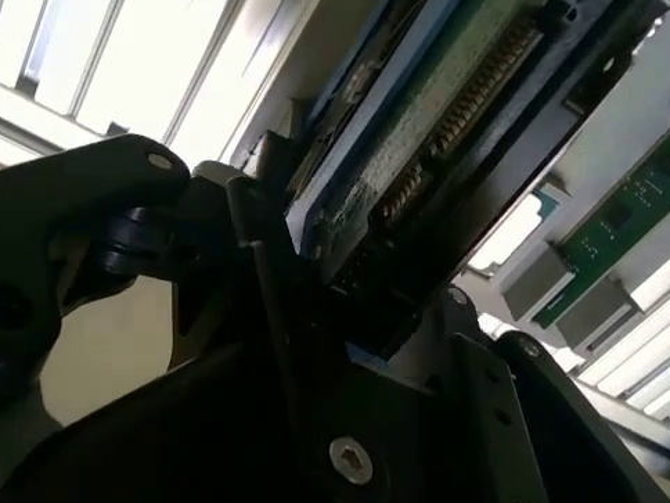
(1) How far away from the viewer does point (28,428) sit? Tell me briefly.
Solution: Roughly 6.3 centimetres.
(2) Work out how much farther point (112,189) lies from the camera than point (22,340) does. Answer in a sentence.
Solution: That's about 2.8 centimetres.
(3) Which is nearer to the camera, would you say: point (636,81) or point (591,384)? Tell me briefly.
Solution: Point (636,81), by the look of it.
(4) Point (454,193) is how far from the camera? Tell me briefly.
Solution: 9.7 centimetres.
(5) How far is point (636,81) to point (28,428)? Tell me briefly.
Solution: ~23.6 centimetres
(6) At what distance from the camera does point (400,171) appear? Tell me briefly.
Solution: Roughly 10.6 centimetres.
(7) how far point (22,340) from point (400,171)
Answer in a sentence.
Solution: It's about 7.0 centimetres.
